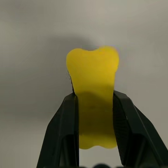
**Given 5 cm, is the small yellow eraser block at pixel (93, 95) nearer the camera than that? Yes or no?**
no

**The spot at pixel (139, 111) is how far from the small yellow eraser block at pixel (93, 95)? I need it in cm. Just the number.**
2.7

**Depth of the spot at pixel (82, 62) from the viewer? I need it in cm. Just the number.**
8.5

